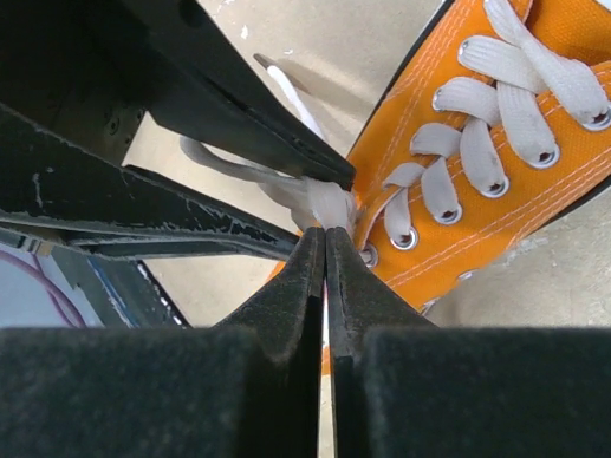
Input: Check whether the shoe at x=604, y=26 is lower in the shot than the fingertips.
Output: no
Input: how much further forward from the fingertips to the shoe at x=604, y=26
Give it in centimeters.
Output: ~3.0 cm
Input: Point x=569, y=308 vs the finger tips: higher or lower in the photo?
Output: lower
